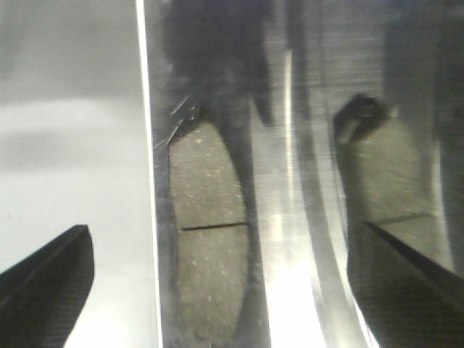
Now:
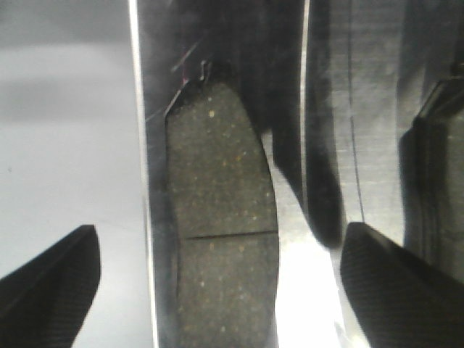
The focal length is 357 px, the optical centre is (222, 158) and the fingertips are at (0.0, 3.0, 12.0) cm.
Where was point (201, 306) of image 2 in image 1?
[194, 280]
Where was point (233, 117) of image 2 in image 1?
[214, 143]
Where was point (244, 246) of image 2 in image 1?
[223, 234]
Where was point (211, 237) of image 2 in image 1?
[200, 228]
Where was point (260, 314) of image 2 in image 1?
[237, 286]
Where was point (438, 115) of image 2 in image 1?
[353, 141]
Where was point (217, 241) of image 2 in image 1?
[204, 230]
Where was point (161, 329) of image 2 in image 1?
[163, 305]
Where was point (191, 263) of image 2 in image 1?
[186, 247]
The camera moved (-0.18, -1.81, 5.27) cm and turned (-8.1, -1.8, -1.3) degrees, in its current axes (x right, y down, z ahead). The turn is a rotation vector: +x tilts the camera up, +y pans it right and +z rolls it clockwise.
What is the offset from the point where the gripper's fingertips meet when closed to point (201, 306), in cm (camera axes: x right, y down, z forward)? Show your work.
Same point in image 1: (194, 280)
Lens distortion: small
With the camera's turn undone = (194, 280) rotated by (8.1, 1.8, 1.3) degrees = (204, 225)
Parallax in y = 225 - 306 = -81 px
Pixels from centre = 225 - 158 = 67 px
Depth = (focal length * move down - pixels from centre * move ahead) / parallax = (357 * (-1.81) - 67 * 5.27) / (-81) = (-646.17 - 353.09) / (-81) = -999.26 / (-81) = 12.3 cm
Right of the camera = (x - centre x) * depth / focal length = (201 - 222) * 12.3 / 357 = -0.7 cm
Down from the camera = (y - centre y) * depth / focal length = (306 - 158) * 12.3 / 357 = 5.1 cm
Offset = (right, down, depth) - fingertips = (-0.7, 5.1, 12.3) - (0.0, 3.0, 12.0) = (-0.7, 2.1, 0.3) cm
Between the fingers? no
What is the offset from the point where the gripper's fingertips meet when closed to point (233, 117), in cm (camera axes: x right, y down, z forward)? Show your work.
Same point in image 1: (214, 143)
Lens distortion: small
With the camera's turn undone = (214, 143) rotated by (8.1, 1.8, 1.3) degrees = (226, 92)
Parallax in y = 92 - 117 = -25 px
Pixels from centre = 92 - 158 = -66 px
Depth = (focal length * move down - pixels from centre * move ahead) / parallax = (357 * (-1.81) - (-66) * 5.27) / (-25) = (-646.17 - (-347.82)) / (-25) = -298.35 / (-25) = 11.9 cm
Right of the camera = (x - centre x) * depth / focal length = (233 - 222) * 11.9 / 357 = 0.4 cm
Down from the camera = (y - centre y) * depth / focal length = (117 - 158) * 11.9 / 357 = -1.4 cm
Offset = (right, down, depth) - fingertips = (0.4, -1.4, 11.9) - (0.0, 3.0, 12.0) = (0.4, -4.4, -0.1) cm
Between the fingers? no
